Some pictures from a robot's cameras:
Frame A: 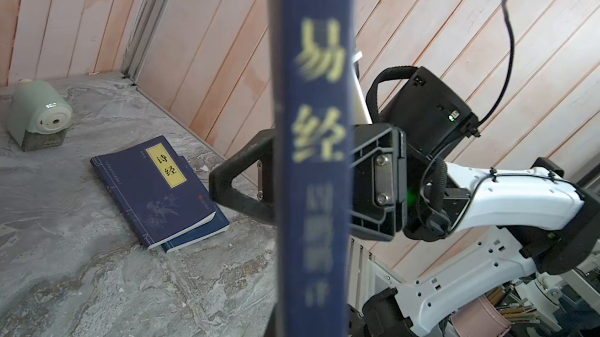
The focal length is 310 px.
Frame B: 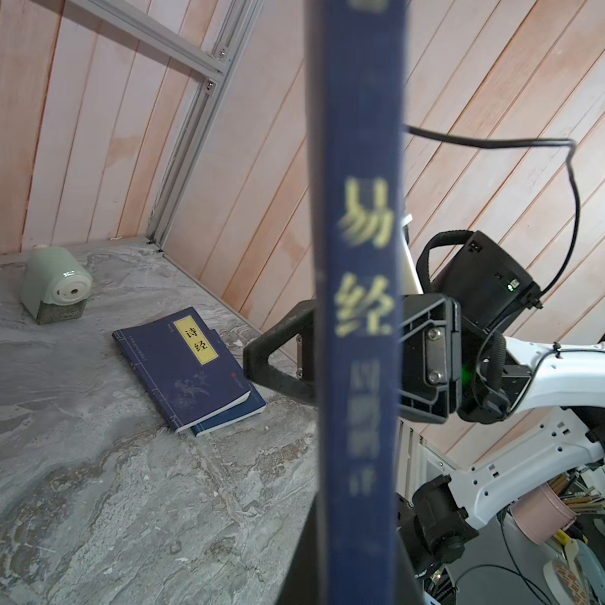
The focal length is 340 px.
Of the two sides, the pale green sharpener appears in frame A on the left.
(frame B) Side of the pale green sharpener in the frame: left.
